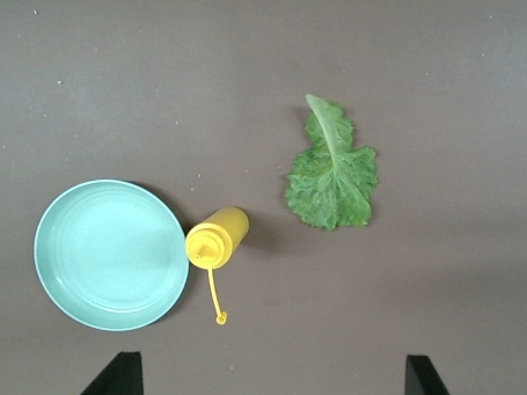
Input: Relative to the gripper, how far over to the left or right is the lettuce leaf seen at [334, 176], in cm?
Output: right by 4.8 centimetres
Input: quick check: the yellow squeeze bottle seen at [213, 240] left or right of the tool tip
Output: left
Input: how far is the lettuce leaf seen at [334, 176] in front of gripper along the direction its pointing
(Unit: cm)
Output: approx. 40.3 centimetres
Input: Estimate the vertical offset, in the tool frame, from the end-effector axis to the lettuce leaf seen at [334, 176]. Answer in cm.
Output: up by 4.5 centimetres
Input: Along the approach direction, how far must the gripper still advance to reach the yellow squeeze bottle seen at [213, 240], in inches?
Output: approx. 10.6 inches
